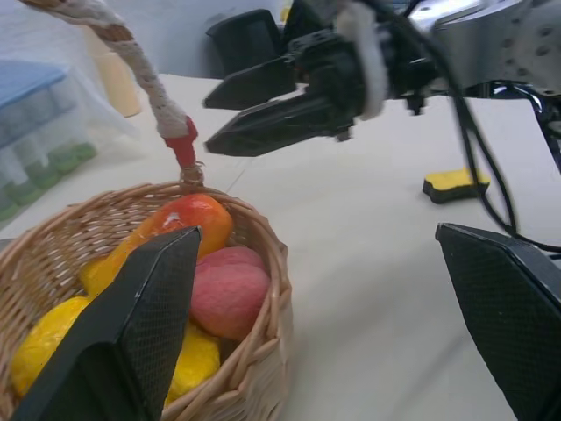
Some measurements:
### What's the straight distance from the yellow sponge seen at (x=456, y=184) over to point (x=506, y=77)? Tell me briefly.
Estimated: 19.3 cm.

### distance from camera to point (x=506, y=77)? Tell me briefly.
21.5 cm or so.

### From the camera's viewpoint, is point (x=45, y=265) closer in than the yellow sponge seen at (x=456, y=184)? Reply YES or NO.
YES

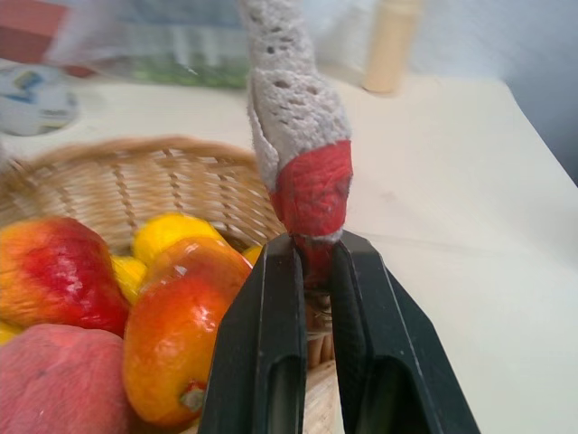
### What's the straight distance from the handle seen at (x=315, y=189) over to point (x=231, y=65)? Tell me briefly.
Estimated: 44.8 cm.

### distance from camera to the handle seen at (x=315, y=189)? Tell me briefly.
7.3 cm or so.

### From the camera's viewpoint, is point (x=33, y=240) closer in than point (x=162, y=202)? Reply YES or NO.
YES

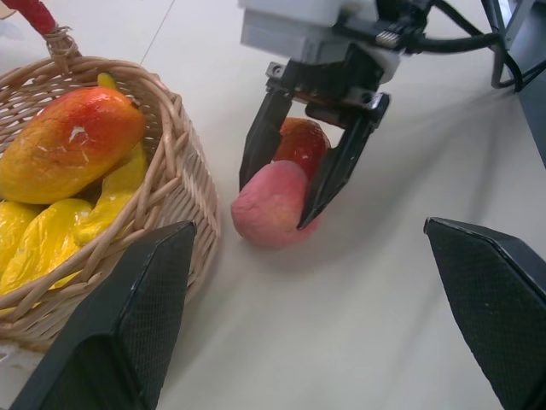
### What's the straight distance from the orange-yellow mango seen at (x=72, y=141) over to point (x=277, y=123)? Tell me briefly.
Estimated: 13.0 cm.

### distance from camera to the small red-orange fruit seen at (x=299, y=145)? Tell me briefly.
23.0 cm or so.

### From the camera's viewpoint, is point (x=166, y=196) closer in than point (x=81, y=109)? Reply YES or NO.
YES

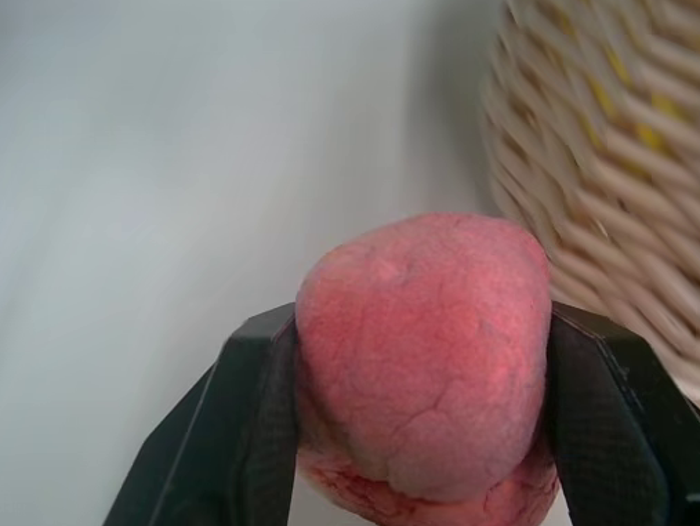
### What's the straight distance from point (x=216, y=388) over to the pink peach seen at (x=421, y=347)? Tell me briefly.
Estimated: 2.7 cm.

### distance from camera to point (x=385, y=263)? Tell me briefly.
8.2 cm or so.

